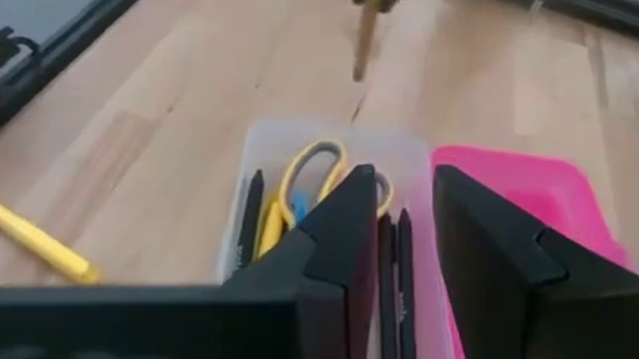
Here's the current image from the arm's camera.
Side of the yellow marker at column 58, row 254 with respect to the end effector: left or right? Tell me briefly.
Left, that's it.
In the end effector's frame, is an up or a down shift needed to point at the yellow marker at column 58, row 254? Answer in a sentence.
Move the gripper down.
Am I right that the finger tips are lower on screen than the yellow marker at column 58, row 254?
No.
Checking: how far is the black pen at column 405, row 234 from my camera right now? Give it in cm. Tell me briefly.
Depth: 33.1 cm.
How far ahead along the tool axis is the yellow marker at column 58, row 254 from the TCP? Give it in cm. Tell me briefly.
12.6 cm ahead.
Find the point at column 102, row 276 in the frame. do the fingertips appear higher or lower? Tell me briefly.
In the frame, the fingertips appear higher than the point at column 102, row 276.
